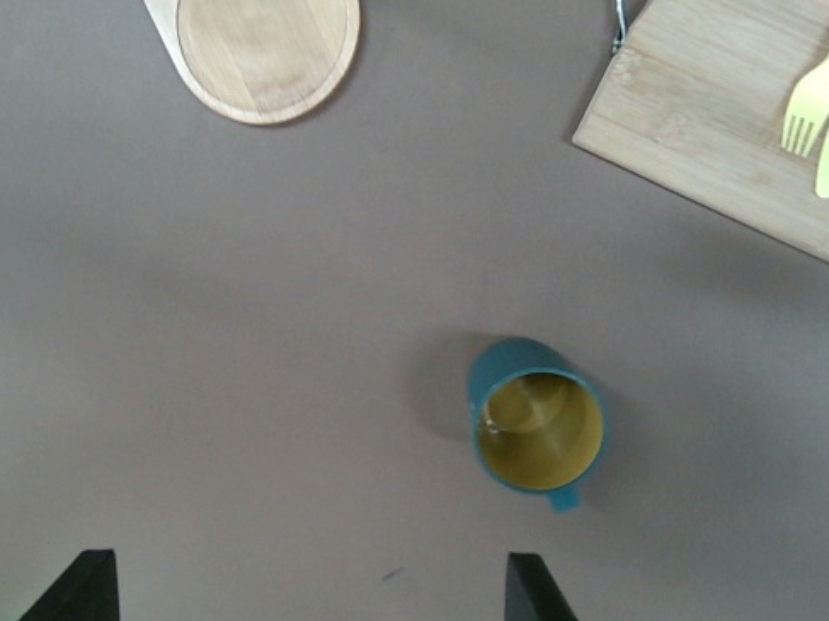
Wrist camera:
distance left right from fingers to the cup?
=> right by 0.149 m
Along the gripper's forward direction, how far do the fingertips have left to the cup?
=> ~0.329 m
